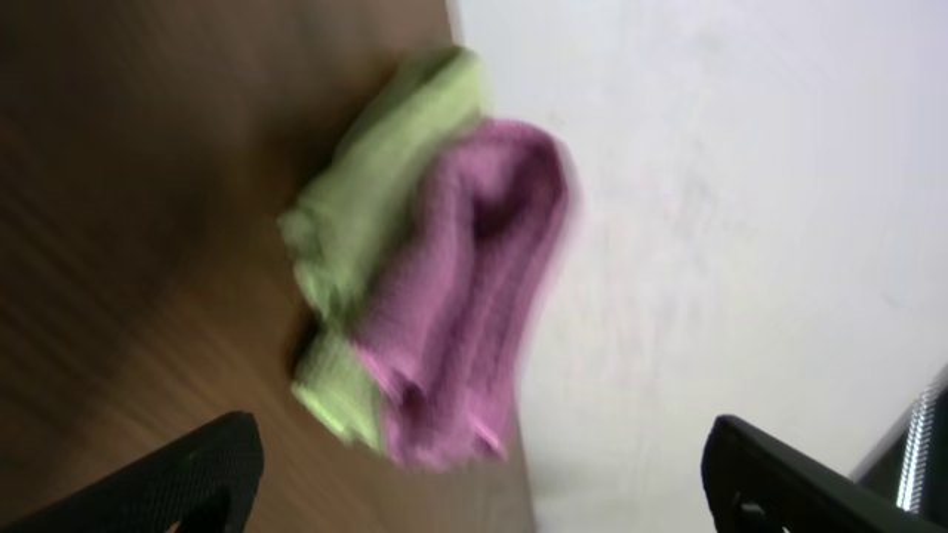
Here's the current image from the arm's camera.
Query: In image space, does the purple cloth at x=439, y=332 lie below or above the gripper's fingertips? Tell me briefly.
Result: The purple cloth at x=439, y=332 appears above the gripper's fingertips in the photo.
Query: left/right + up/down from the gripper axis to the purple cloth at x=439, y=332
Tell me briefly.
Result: Go 1.4 cm left and 3.1 cm down.
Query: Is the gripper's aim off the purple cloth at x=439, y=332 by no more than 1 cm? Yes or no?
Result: No
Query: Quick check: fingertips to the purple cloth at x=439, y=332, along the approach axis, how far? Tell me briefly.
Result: 8.4 cm in the pointing direction.
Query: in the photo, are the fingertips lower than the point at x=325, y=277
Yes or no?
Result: Yes.
